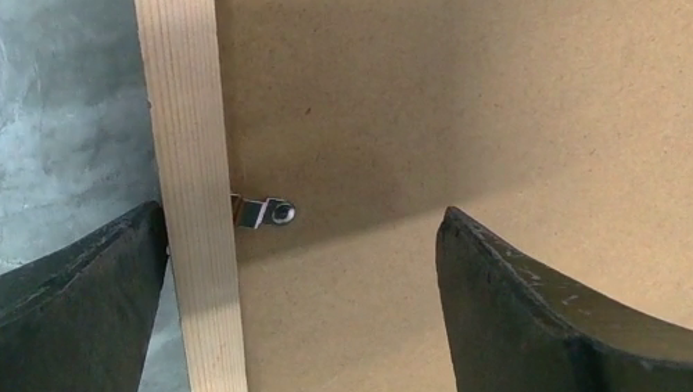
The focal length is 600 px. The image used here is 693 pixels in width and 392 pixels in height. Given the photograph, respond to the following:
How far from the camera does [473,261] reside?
0.372 ft

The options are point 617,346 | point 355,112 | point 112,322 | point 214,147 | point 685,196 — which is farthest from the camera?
point 685,196

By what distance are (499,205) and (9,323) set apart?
0.14 m

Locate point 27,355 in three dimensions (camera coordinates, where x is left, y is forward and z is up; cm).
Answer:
(4.2, 7.9, -2.1)

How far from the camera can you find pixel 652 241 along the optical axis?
21.1cm

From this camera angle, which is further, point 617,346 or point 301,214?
point 301,214

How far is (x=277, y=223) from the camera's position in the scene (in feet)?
0.52

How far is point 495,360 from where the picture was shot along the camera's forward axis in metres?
0.10

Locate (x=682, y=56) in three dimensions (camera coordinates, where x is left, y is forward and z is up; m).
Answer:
(-0.100, 0.178, 0.042)

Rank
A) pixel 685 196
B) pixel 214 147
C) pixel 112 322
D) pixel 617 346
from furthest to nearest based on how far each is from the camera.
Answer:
pixel 685 196
pixel 214 147
pixel 112 322
pixel 617 346

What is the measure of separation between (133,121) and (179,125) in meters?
0.02

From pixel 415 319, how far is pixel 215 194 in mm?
86

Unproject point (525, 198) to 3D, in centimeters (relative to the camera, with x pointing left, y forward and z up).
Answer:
(-5.4, 18.4, -0.1)

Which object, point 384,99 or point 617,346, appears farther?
point 384,99

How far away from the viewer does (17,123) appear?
0.13m

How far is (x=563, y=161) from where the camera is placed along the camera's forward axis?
18.2 centimetres

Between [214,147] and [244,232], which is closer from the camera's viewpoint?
[214,147]

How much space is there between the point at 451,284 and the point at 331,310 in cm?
5.7

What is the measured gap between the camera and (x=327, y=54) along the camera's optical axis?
0.14 m

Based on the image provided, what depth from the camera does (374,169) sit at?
0.530ft

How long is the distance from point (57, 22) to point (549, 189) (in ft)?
0.47

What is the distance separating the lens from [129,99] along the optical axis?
0.13 meters

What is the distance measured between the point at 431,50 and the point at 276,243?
0.213ft
